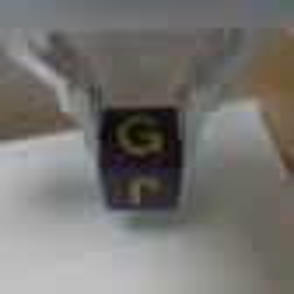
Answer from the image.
Exceeds 0.06 m in width: the purple block? Write 1 for yes and 0 for no.
0
Length of the purple block? [meters] Digits only.
0.056
What distance separates the purple block from the camera? [meters] Digits only.
0.178
